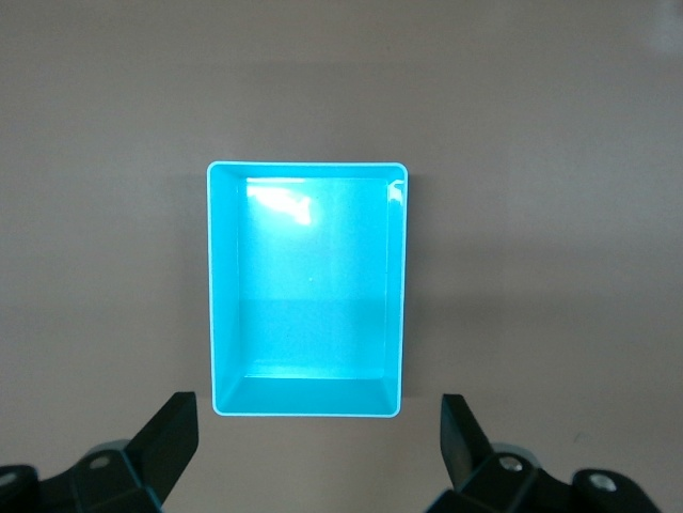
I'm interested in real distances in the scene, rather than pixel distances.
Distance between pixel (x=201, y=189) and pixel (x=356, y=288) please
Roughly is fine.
Close to 27 centimeters.
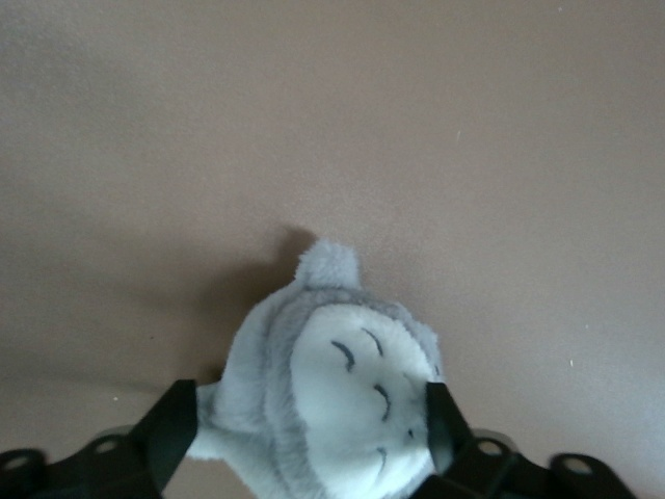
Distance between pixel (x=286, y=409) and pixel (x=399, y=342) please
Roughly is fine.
Close to 5 centimeters.
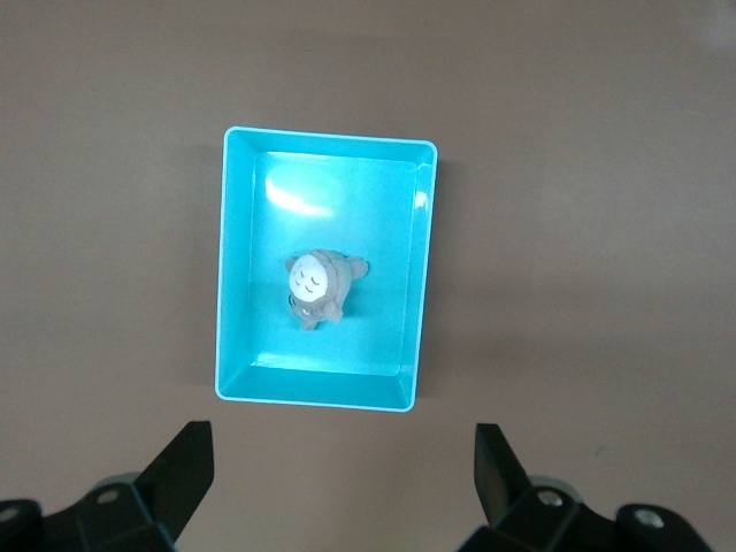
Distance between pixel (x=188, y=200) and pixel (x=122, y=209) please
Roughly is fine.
Close to 9 centimeters.
